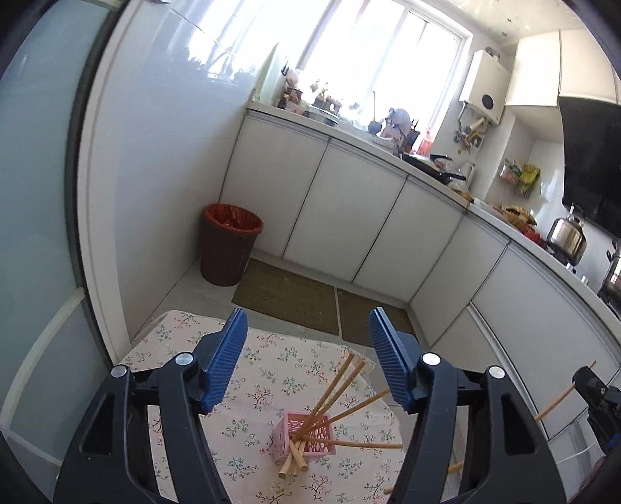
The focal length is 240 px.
depth at the flowered tablecloth @ (272, 368) ... 0.47 meters
farther object (the pink basket @ (304, 437) | pixel (430, 149)) ... pixel (430, 149)
camera-to-pixel (279, 313) distance ... 1.02 meters
Distance (the flowered tablecloth @ (272, 368), pixel (357, 71)) ... 1.84 meters
pixel (357, 71) depth (from camera) ... 1.33 meters
measured depth of pixel (424, 259) ... 1.22 meters
pixel (422, 394) depth estimate ... 0.06 meters
closer one (pixel (222, 353), pixel (406, 247)) ... pixel (222, 353)
